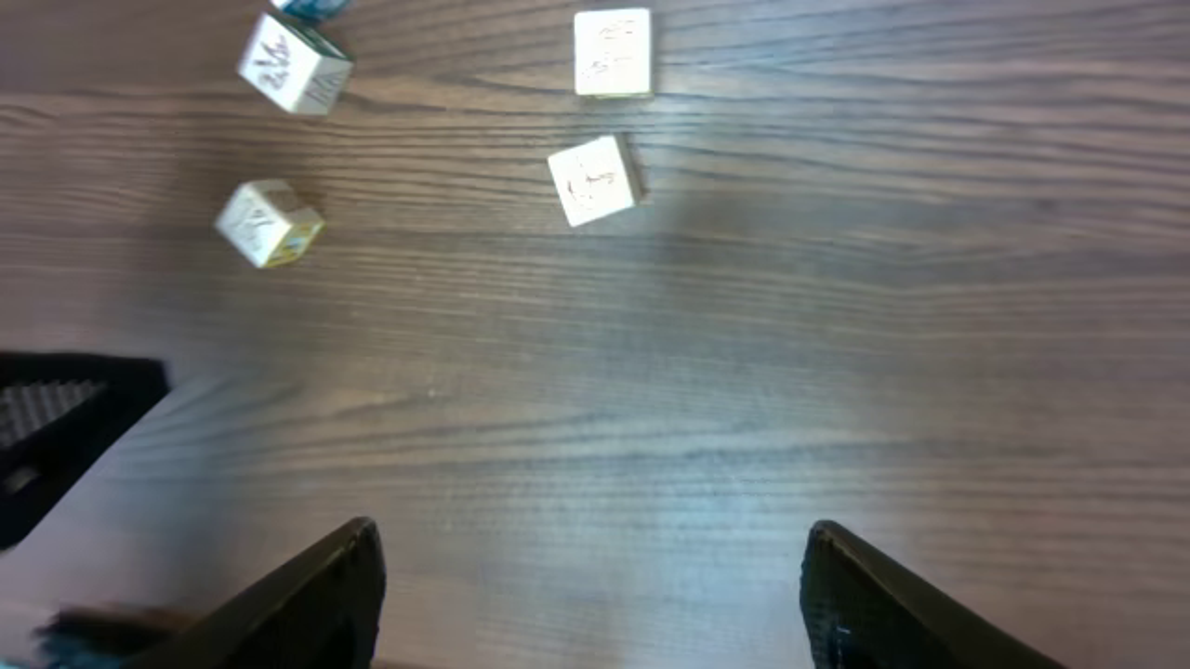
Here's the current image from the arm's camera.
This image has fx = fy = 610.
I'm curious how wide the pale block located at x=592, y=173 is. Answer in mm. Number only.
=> 32
